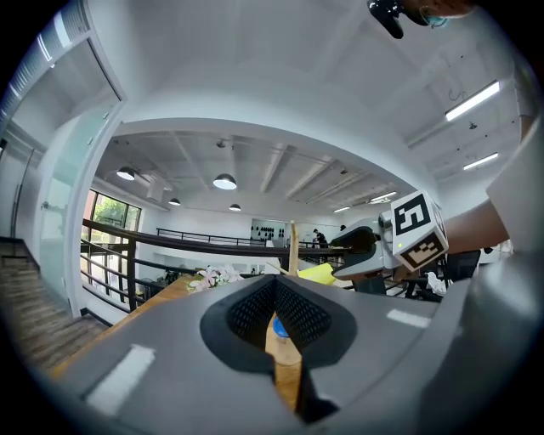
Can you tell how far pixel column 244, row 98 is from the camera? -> Looks like 115.2 centimetres.
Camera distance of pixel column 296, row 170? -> Pixel column 296, row 170 sits about 466.3 centimetres away.
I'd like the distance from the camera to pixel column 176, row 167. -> Looks like 406.2 centimetres.
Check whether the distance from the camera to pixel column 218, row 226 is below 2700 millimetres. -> No
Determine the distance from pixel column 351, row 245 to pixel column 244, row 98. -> I'd say 173.9 centimetres.
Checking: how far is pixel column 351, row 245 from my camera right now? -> Pixel column 351, row 245 sits about 25.1 centimetres away.
